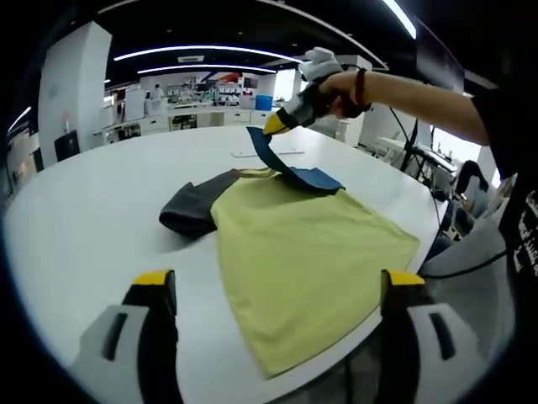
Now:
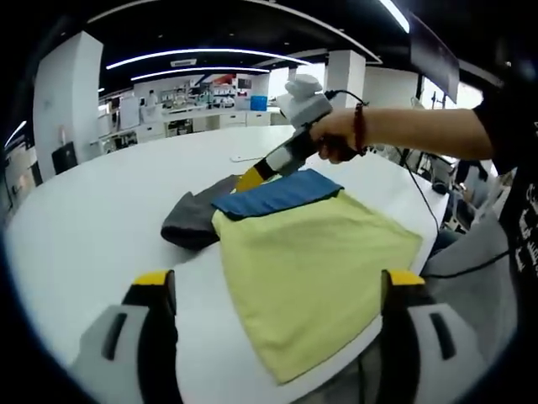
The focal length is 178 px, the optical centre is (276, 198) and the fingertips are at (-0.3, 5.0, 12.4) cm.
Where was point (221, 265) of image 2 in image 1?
[217, 254]
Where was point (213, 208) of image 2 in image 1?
[213, 198]
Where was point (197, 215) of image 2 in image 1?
[197, 204]
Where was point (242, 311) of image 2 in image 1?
[234, 301]
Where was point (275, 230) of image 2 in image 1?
[272, 223]
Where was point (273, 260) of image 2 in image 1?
[269, 252]
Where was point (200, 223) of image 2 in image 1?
[199, 211]
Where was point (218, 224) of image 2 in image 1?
[216, 214]
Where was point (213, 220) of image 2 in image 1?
[212, 210]
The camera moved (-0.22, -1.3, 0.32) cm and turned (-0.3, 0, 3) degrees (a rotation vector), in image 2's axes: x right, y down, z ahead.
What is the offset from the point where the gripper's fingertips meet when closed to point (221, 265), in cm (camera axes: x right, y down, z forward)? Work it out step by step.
In image 1: (217, 254)
Lens distortion: small
Corrected for the turn = (217, 254) rotated by (0.3, 0, -3) degrees = (220, 256)
Shift in y = 256 - 265 = -9 px, too small to triangulate
Depth by eye: about 23.9 cm
Right of the camera: about -8.0 cm
Down from the camera: about 9.8 cm
Offset = (right, down, depth) - fingertips = (-8.0, 9.8, 23.9) - (-0.3, 5.0, 12.4) = (-7.7, 4.8, 11.5) cm
Between the fingers? no
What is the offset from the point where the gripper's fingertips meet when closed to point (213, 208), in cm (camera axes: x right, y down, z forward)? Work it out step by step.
In image 1: (213, 198)
Lens distortion: small
Corrected for the turn = (213, 198) rotated by (0.3, 0, -3) degrees = (213, 200)
Shift in y = 200 - 208 = -8 px, too small to triangulate
Depth by eye: about 34.1 cm
Right of the camera: about -12.5 cm
Down from the camera: about 2.0 cm
Offset = (right, down, depth) - fingertips = (-12.5, 2.0, 34.1) - (-0.3, 5.0, 12.4) = (-12.2, -3.0, 21.7) cm
Between the fingers? no
